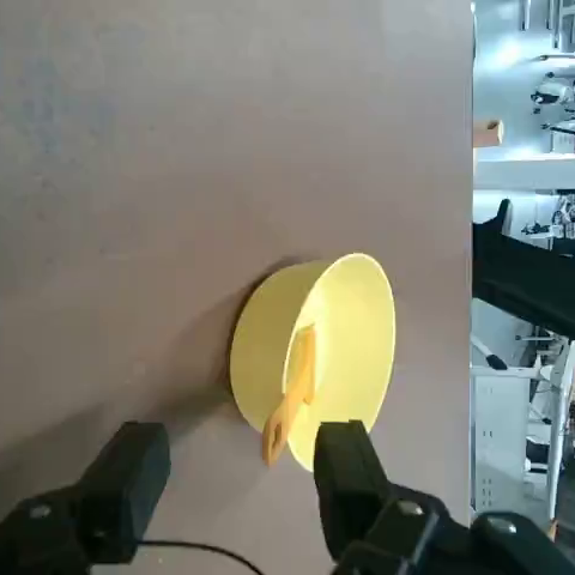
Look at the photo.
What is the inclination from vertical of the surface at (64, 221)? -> 90°.
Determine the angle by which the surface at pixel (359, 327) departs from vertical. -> 16°.
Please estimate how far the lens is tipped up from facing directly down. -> 54°.
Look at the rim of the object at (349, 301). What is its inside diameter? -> 10.9 cm.
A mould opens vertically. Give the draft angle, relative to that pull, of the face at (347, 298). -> 14°.
